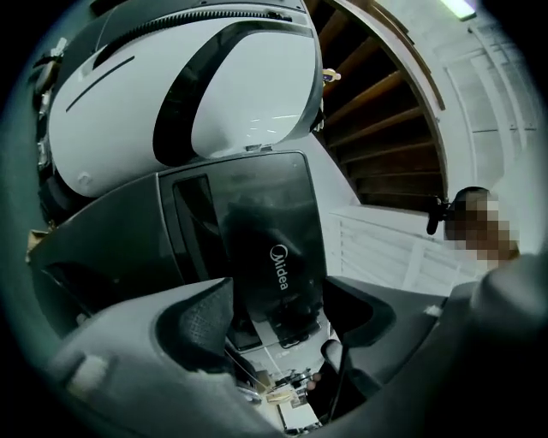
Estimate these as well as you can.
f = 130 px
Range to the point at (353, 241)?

About 232 cm.

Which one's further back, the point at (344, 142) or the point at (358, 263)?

The more distant is the point at (358, 263).

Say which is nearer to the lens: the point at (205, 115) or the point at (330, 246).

I'd say the point at (205, 115).

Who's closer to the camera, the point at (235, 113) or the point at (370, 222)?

That would be the point at (235, 113).

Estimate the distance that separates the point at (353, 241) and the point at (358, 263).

About 45 cm, straight-line.

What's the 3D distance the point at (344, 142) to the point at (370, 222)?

Best guess: 116 cm.

